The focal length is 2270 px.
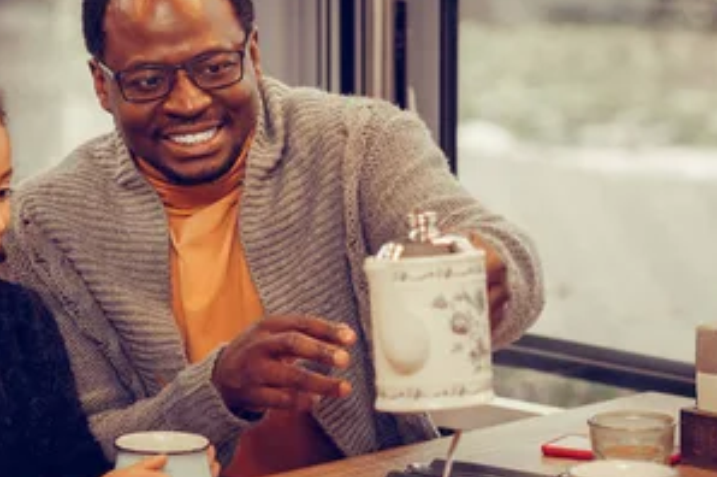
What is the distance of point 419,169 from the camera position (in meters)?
3.05

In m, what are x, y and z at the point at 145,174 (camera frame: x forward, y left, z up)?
(3.04, 0.29, 0.09)

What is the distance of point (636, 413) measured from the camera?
8.98 feet

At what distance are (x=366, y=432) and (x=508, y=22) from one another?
126 cm

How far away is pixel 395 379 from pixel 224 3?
986 millimetres

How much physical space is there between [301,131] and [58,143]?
113 centimetres

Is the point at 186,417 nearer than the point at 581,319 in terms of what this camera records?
Yes

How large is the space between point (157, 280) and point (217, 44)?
325 mm

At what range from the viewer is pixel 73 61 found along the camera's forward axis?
13.6 ft

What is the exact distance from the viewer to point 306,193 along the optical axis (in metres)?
3.07

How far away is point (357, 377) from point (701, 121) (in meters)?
1.02

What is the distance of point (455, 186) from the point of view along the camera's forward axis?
10.0 ft

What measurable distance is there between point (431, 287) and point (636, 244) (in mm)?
1843

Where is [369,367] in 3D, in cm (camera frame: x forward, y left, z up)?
(309, -1, -18)

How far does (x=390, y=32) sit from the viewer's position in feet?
13.6

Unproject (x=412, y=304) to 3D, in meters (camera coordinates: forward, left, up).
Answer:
(2.10, -0.05, -0.06)

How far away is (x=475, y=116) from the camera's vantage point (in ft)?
13.6

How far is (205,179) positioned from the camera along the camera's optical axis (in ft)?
9.80

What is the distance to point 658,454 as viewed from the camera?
2.68 meters

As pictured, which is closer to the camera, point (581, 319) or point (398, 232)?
point (398, 232)
